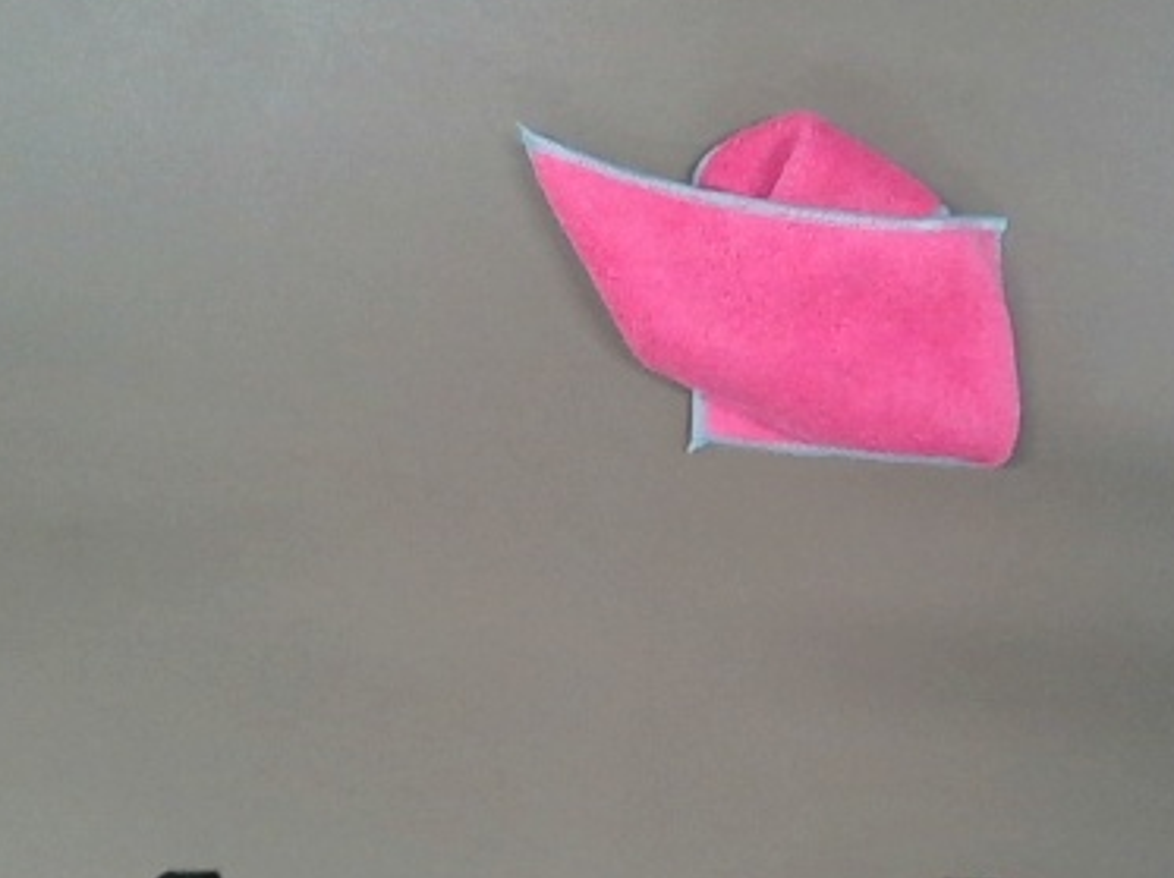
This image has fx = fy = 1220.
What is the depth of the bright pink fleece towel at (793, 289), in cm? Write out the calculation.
Physical span: about 16.4 cm
Edges: (599, 289), (1002, 289)
Apparent span = 1002 - 599 = 403 px
Depth = focal length * physical span / apparent span = 1220 * 16.4 / 403 = 49.6 cm
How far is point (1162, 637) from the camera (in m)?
0.546
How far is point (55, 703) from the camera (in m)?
0.579
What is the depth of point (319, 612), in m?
0.562
